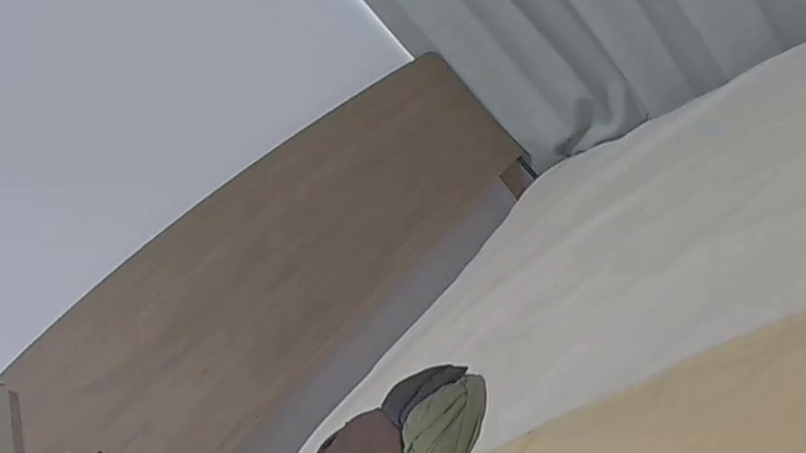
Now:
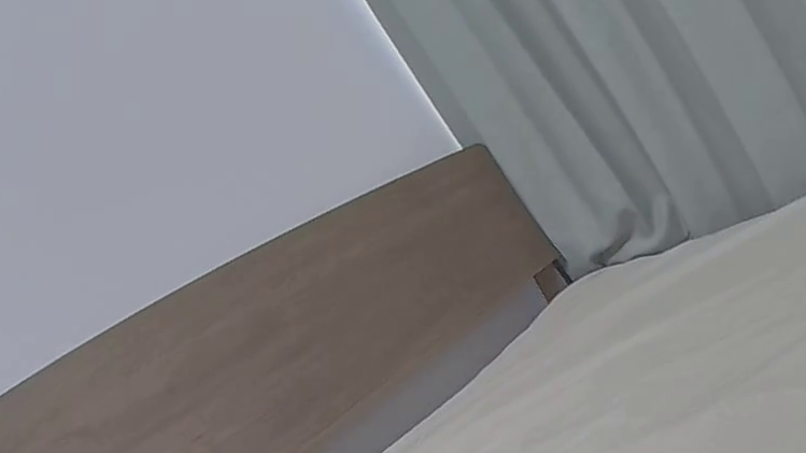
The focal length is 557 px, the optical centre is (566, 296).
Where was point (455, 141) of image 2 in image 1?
[407, 52]
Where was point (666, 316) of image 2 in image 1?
[636, 189]
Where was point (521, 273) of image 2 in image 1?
[488, 173]
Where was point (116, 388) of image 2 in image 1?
[118, 338]
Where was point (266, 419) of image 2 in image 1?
[267, 343]
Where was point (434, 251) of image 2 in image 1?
[402, 161]
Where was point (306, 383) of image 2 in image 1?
[299, 303]
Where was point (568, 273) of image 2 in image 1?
[533, 168]
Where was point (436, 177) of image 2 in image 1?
[393, 89]
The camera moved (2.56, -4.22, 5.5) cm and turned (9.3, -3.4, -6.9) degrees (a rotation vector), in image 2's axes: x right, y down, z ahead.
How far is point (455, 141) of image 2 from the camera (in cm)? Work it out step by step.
Same point in image 1: (407, 52)
Lens distortion: too large to triangulate
Depth ≈ 151.6 cm
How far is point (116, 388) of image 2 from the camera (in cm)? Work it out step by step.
Same point in image 1: (118, 338)
Lens distortion: too large to triangulate
Depth ≈ 81.3 cm
